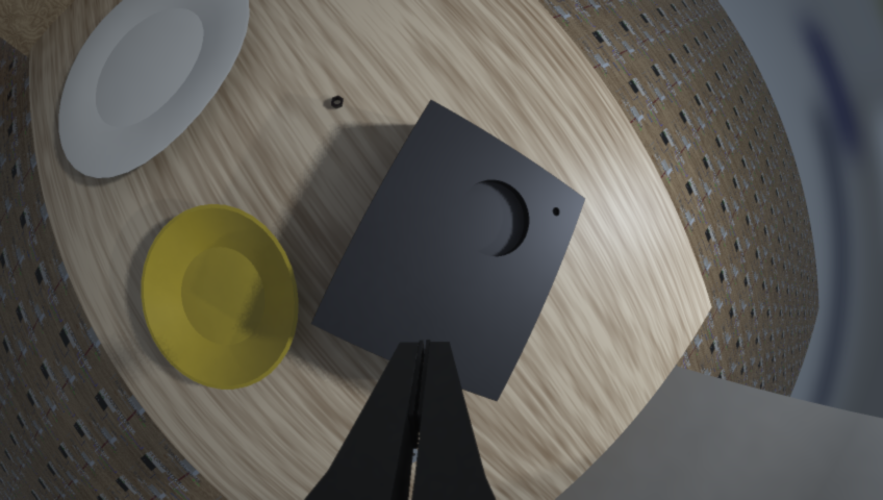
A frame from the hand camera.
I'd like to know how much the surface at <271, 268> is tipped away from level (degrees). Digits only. 36
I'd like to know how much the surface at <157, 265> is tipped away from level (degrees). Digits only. 37
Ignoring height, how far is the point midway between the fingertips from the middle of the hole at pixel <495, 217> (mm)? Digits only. 93
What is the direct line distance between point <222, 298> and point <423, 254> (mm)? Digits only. 164
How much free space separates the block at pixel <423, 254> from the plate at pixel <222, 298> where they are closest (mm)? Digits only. 13
